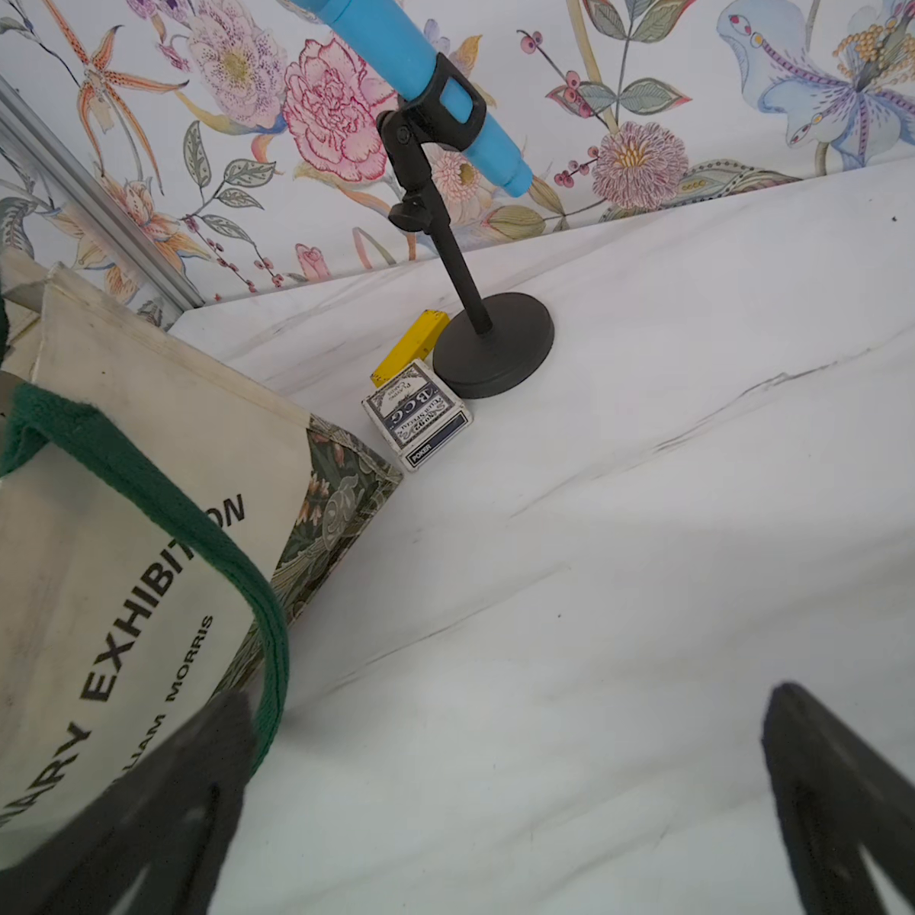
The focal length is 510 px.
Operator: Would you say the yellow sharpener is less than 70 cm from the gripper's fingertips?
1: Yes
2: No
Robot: 1
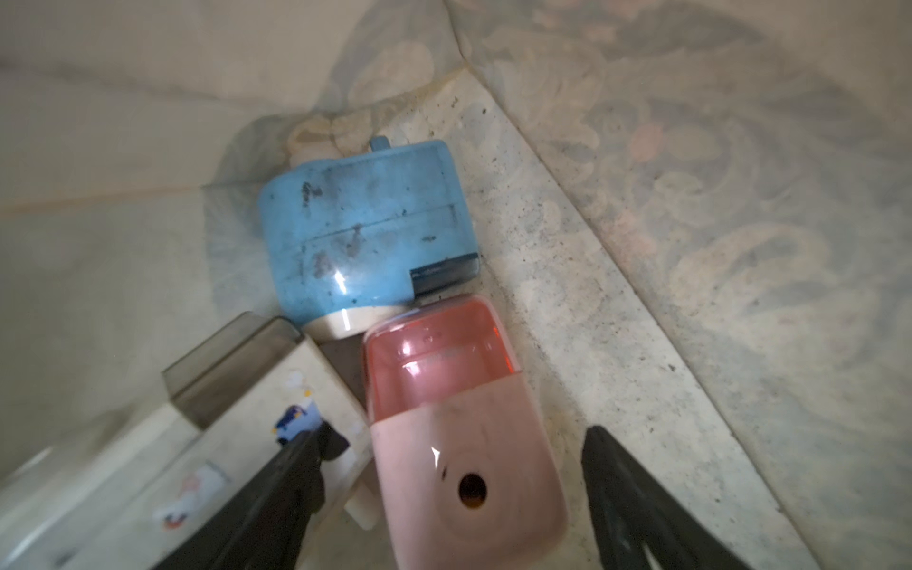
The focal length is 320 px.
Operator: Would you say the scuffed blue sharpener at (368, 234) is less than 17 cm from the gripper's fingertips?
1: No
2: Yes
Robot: 2
